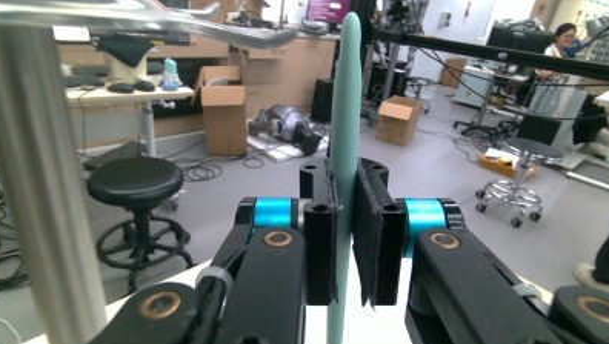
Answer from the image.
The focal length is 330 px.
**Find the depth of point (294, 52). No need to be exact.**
~2.9m.

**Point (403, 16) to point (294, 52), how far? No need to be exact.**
~1.8m.

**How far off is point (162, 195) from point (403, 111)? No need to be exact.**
~2.2m.

